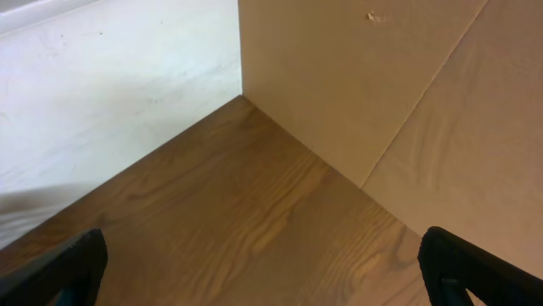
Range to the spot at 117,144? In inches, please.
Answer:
23.1 in
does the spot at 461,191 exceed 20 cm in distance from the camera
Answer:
yes
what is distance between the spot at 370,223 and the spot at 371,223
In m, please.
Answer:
0.003 m
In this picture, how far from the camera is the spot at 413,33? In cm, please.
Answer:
35.1 cm
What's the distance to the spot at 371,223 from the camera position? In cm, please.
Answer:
59.2 cm
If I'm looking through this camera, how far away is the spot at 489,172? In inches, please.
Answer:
15.1 in
